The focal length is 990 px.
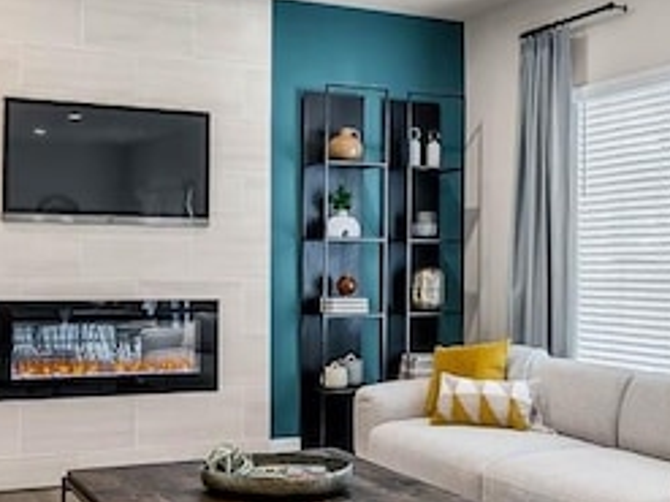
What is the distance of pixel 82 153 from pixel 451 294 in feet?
8.66

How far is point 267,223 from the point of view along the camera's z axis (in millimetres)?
5975

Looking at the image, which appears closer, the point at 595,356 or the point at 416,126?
the point at 595,356

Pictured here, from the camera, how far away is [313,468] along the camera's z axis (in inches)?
140

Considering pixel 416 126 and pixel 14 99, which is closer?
pixel 14 99

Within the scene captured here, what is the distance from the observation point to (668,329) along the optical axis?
506 centimetres

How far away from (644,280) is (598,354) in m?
0.54

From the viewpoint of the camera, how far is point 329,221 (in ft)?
20.1

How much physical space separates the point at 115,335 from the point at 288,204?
53.7 inches

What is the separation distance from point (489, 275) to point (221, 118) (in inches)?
78.8

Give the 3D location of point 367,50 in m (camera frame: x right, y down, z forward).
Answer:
(0.20, -1.30, 6.43)

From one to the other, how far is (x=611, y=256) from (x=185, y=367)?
2.47 m

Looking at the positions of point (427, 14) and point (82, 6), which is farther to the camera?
point (427, 14)

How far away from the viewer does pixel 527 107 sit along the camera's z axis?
592 centimetres

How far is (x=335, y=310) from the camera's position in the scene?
6094 mm

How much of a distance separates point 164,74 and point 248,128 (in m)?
0.60

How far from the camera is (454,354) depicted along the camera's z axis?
5.13 m

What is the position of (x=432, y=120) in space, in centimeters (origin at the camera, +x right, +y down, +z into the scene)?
(64, -86, 659)

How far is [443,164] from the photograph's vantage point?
660 centimetres

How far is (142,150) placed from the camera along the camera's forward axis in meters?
5.56

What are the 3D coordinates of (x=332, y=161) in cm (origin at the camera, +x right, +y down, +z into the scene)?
(-2, -55, 613)
